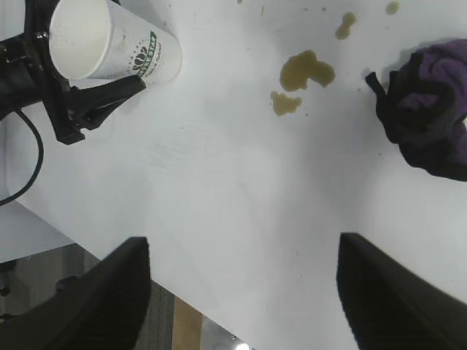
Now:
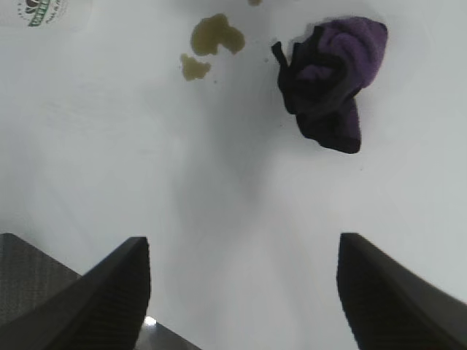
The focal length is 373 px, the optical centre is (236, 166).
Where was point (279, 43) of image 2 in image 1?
[373, 73]
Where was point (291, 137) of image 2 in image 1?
[392, 165]
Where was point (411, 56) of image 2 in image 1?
out of view
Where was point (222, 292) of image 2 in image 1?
[327, 328]
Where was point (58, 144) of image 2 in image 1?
[162, 182]
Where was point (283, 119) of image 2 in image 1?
[382, 147]
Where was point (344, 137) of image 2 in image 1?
[456, 164]
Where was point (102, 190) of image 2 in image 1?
[202, 224]
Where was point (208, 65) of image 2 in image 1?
[298, 99]
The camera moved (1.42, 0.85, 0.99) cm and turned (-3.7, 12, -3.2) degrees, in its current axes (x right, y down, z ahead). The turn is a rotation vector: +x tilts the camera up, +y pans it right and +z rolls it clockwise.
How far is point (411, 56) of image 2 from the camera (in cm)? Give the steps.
Same point in image 1: out of view, so can't triangulate
Depth ≈ 26.5 cm
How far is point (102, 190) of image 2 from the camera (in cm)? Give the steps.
Same point in image 1: (202, 224)
Lens distortion: small
Corrected for the turn = (202, 224) rotated by (3.7, -12, 3.2) degrees = (118, 197)
Shift in x = 118 − 102 = 16 px
Pixels from centre = 118 − 236 = -118 px
Depth = (focal length × move right − pixels from centre × move ahead) / shift = (373 × 1.42 − (-118) × 0.99) / 16 = (529.66 − (-116.82)) / 16 = 646.48 / 16 = 40.4 cm
